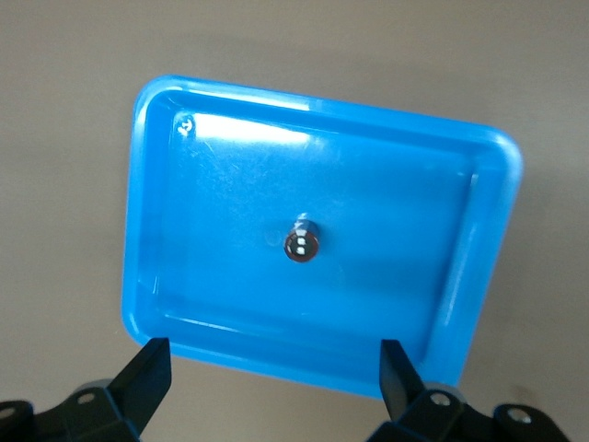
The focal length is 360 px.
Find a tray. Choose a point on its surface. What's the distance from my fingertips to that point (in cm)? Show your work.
Where the fingertips would meet: pixel (275, 359), depth ≈ 16.4 cm
Tray: pixel (231, 202), depth ≈ 34.6 cm
Ahead = object depth - fingertip depth = 34.6 - 16.4 = 18.2 cm
Right of the fingertips ≈ -5.4 cm
Down from the fingertips ≈ -8.4 cm
Total distance = √(ahead² + right² + down²) = √(18.2² + (-5.4)² + (-8.4)²) = 20.8 cm
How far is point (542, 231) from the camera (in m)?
0.33
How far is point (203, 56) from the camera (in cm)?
32.1
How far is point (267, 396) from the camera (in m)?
0.39
